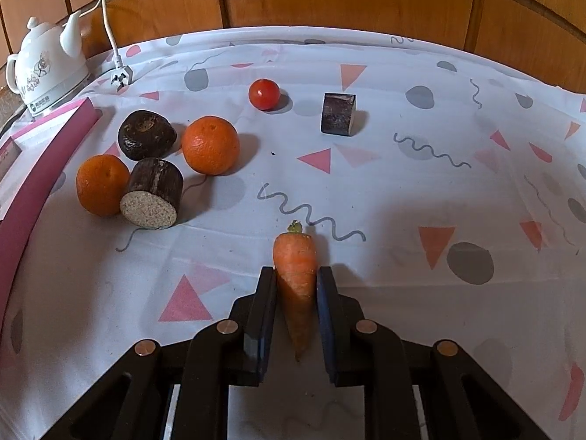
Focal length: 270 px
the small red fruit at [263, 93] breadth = 1 in.
